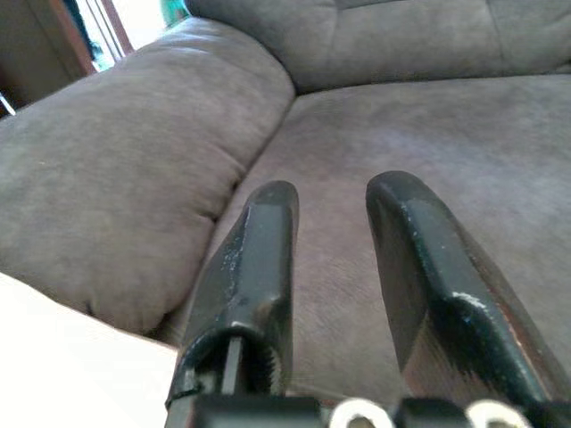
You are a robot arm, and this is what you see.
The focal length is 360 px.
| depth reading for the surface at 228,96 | 488 mm. |
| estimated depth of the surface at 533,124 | 417 mm. |
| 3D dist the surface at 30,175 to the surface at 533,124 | 522 mm. |
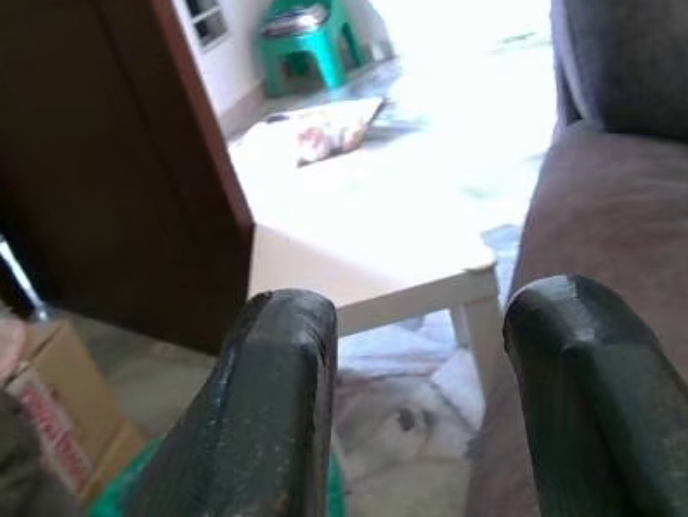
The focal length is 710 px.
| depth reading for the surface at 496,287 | 892 mm. |
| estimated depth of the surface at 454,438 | 1099 mm. |
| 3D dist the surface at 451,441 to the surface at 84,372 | 556 mm. |
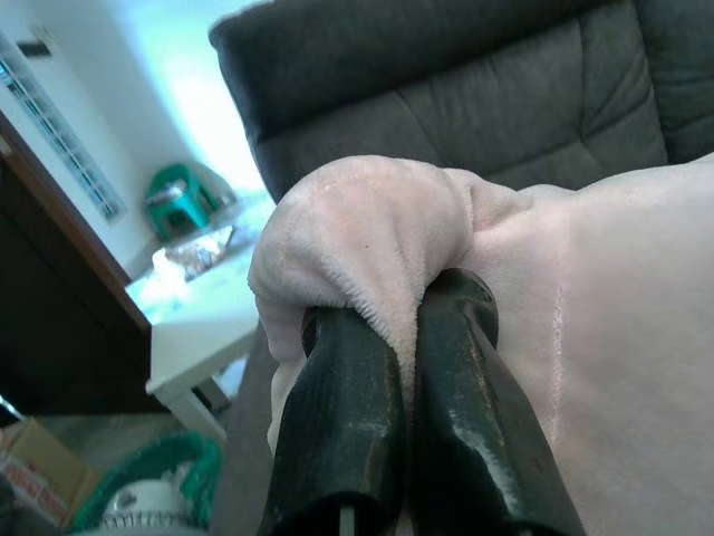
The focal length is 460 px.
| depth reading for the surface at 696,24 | 763 mm. |
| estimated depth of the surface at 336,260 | 73 mm. |
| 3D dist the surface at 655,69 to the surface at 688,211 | 877 mm. |
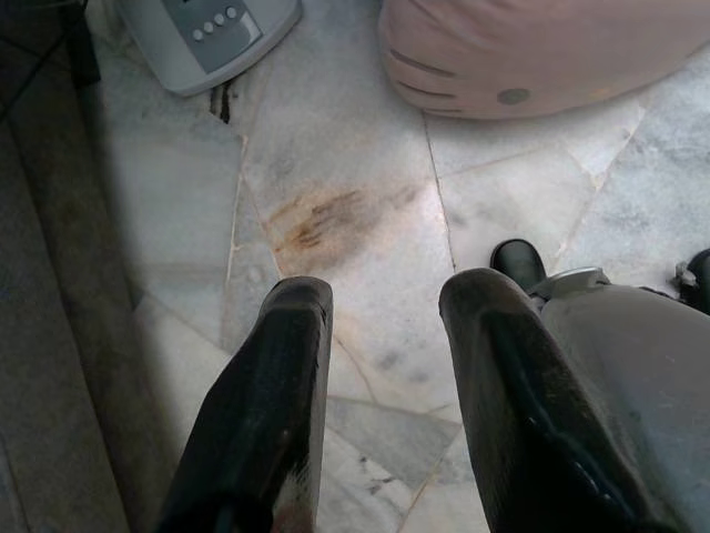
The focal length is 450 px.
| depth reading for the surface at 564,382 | 60 mm. |
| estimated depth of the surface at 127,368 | 566 mm. |
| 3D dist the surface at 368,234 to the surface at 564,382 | 575 mm. |
